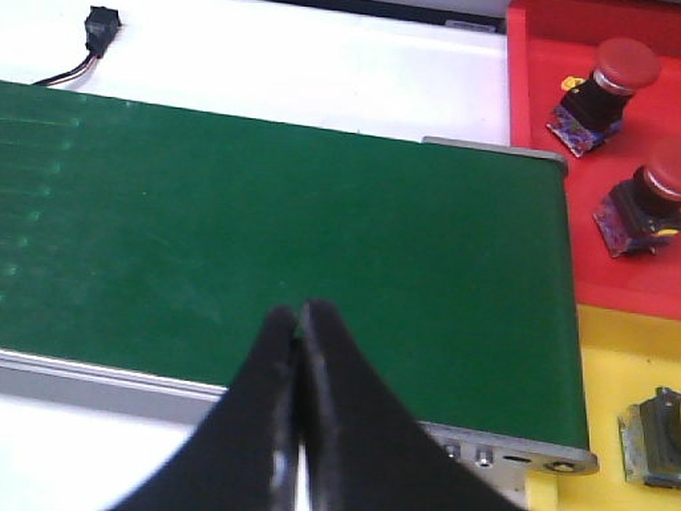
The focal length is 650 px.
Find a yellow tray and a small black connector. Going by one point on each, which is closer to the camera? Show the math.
Yellow tray: pixel (633, 352), depth ~ 36.3 cm
Small black connector: pixel (102, 23), depth ~ 48.1 cm
Depths: 36.3 < 48.1
Closer to the camera: yellow tray
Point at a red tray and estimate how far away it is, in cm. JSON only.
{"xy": [556, 25], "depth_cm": 49.0}
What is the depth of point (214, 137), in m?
0.35
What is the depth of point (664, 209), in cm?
35.9
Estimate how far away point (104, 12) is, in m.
0.49
